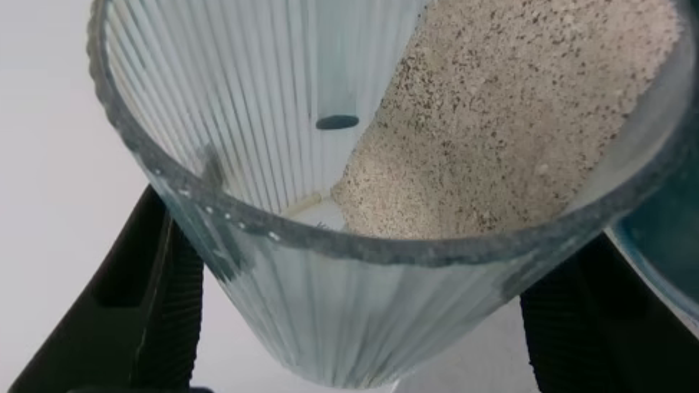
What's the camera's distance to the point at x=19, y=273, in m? 0.461 m
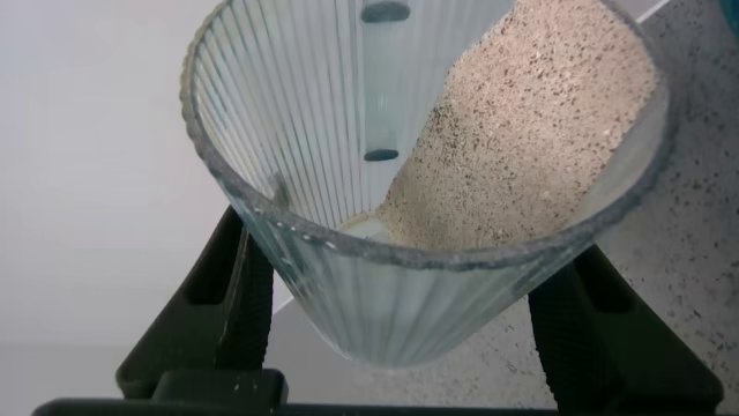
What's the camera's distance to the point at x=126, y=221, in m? 0.488 m
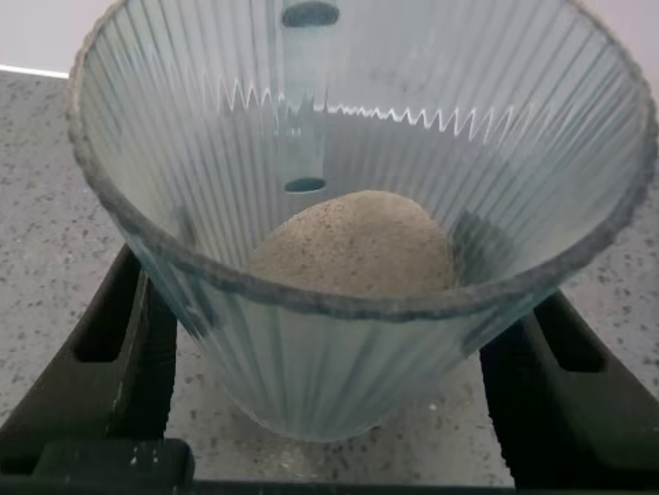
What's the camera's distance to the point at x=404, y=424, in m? 0.181 m
